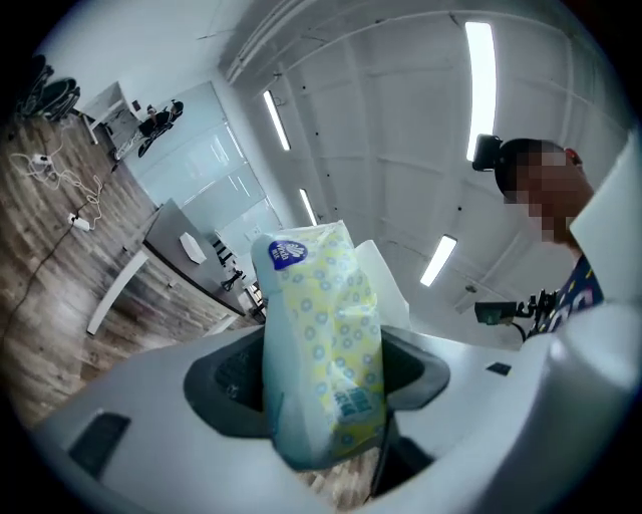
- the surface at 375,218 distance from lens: 11.6 ft
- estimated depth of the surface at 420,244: 9.8 ft
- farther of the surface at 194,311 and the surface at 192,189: the surface at 192,189
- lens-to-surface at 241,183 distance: 10.8 ft
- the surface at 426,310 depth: 11.9 ft
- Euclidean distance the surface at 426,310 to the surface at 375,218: 9.7 ft
